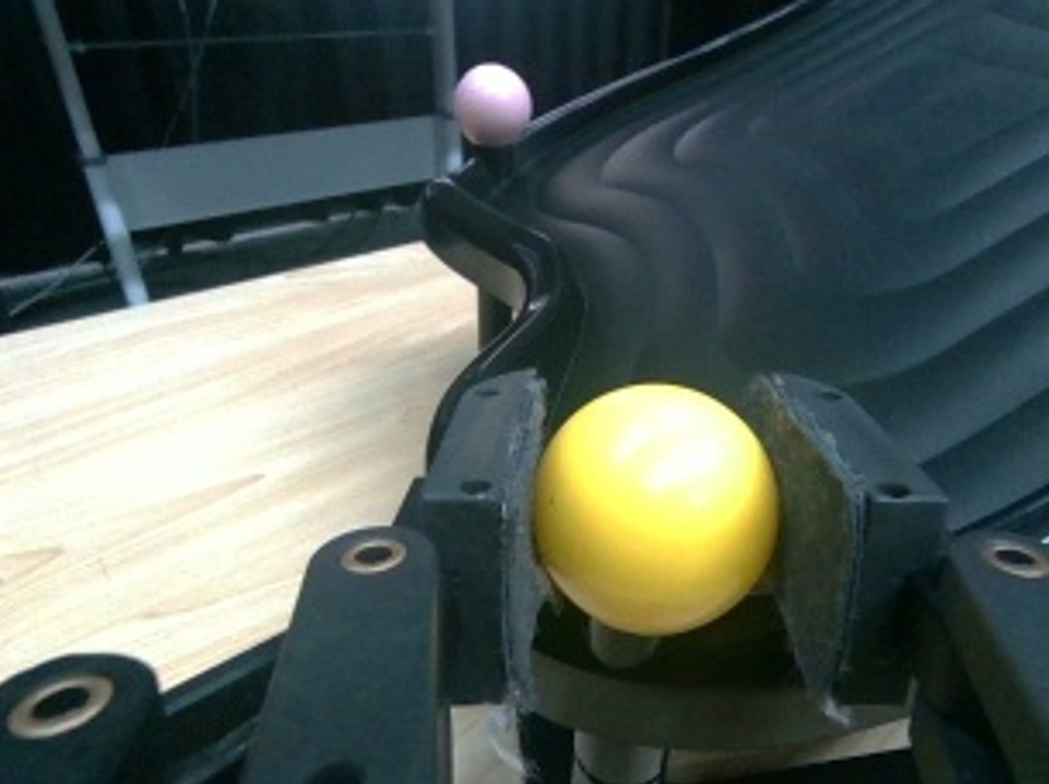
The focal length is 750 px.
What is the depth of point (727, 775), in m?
0.19
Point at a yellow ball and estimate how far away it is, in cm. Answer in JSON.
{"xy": [655, 507], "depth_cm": 8.3}
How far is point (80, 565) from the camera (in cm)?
25.5
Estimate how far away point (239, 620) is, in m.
0.24
